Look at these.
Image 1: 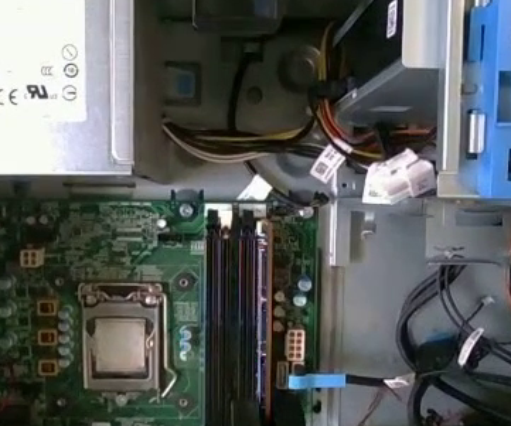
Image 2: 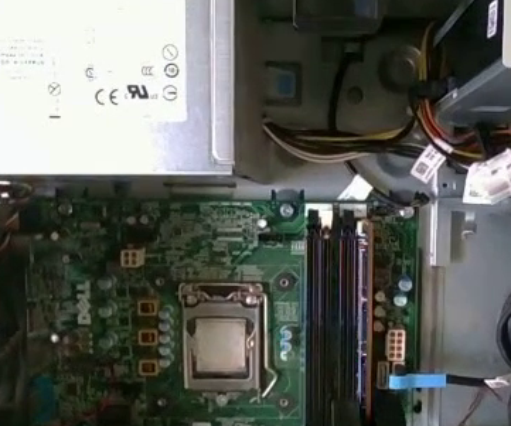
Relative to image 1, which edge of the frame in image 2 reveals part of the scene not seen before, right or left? left
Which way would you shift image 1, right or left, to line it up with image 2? right
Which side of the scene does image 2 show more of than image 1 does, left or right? left
